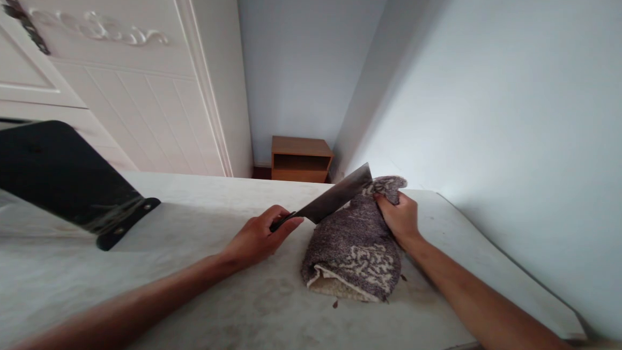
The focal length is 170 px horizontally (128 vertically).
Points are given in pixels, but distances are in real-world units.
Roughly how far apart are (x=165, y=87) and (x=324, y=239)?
0.905 meters

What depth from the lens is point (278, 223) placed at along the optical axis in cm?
27.1

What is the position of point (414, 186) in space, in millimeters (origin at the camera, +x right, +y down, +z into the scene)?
(394, 58, 621)

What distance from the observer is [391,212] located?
0.294 meters

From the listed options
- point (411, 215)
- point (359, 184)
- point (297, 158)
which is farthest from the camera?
point (297, 158)

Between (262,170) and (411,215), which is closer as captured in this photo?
(411,215)

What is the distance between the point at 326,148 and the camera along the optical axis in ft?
4.788

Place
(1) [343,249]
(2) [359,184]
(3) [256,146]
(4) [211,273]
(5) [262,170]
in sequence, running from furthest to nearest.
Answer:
1. (5) [262,170]
2. (3) [256,146]
3. (2) [359,184]
4. (1) [343,249]
5. (4) [211,273]

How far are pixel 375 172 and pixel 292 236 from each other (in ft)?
2.365

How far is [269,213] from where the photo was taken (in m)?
0.251

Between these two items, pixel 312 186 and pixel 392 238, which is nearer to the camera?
pixel 392 238

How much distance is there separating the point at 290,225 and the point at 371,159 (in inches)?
31.60

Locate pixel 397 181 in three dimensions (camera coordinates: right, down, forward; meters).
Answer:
(0.170, 0.018, 0.323)

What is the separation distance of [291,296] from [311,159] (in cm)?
119.2

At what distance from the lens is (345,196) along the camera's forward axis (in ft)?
1.134

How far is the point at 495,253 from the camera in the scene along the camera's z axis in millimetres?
330

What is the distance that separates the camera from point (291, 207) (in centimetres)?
36.9

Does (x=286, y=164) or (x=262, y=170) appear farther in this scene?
(x=262, y=170)

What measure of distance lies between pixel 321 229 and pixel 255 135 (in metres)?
1.476

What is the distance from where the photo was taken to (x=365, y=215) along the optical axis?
29.6cm

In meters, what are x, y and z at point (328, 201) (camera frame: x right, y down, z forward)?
(0.033, 0.065, 0.308)

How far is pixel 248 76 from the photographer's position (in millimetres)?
1196

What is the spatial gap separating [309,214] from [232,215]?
0.157 meters
